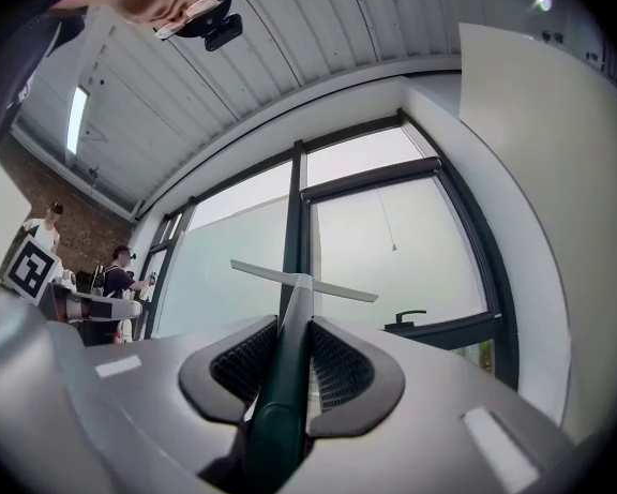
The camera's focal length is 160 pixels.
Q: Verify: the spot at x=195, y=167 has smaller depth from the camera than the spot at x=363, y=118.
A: No
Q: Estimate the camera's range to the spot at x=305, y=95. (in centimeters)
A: 99.2 cm
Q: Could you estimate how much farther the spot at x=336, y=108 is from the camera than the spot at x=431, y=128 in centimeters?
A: 33.7 cm
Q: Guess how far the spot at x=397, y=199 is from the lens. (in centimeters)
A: 79.5 cm
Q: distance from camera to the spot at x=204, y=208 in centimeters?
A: 174.1 cm
